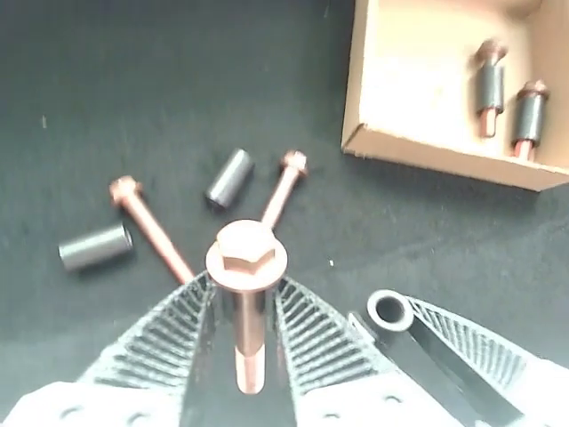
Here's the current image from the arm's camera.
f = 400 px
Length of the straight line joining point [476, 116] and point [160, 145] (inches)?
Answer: 8.3 inches
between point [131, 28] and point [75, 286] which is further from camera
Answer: point [131, 28]
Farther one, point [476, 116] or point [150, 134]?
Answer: point [476, 116]
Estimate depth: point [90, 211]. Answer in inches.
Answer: 8.7 inches
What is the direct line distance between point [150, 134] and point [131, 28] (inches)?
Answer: 2.7 inches
